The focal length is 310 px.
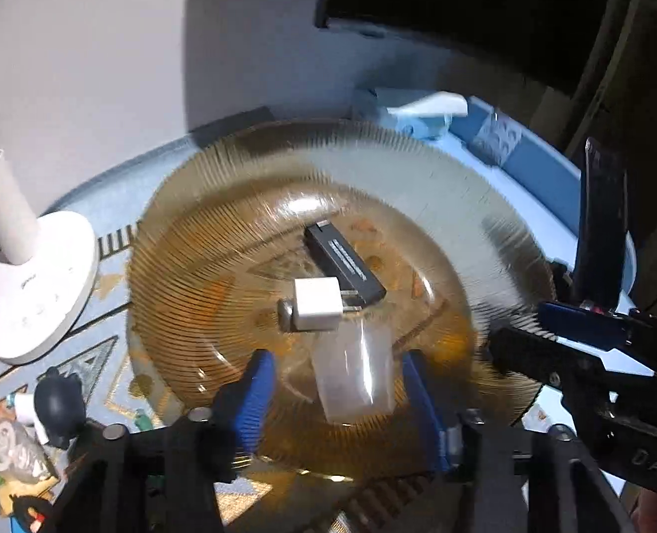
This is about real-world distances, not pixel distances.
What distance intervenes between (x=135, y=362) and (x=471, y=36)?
475 millimetres

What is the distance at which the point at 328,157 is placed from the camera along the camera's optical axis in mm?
269

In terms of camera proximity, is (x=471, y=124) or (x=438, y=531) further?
(x=471, y=124)

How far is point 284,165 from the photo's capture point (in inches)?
9.99

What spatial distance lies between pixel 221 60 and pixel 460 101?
1.071 ft

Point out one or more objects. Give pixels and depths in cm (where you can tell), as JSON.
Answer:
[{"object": "clear plastic measuring cup", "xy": [353, 373]}, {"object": "white charger plug", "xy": [317, 304], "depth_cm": 18.8}]

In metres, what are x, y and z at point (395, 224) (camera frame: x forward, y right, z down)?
(0.281, 0.063, -0.039)

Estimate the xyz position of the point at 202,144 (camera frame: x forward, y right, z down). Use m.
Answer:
(0.307, -0.143, -0.138)

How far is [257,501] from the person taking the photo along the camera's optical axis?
13.1cm

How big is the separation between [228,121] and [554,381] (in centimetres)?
37.0

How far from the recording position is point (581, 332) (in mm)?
121

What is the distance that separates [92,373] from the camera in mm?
155

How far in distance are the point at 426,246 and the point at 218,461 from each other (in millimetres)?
248

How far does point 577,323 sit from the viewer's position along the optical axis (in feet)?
0.405

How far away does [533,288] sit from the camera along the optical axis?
0.591ft

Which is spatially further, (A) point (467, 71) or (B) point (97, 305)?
(A) point (467, 71)

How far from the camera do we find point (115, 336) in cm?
17.6

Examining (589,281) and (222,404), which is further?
(589,281)
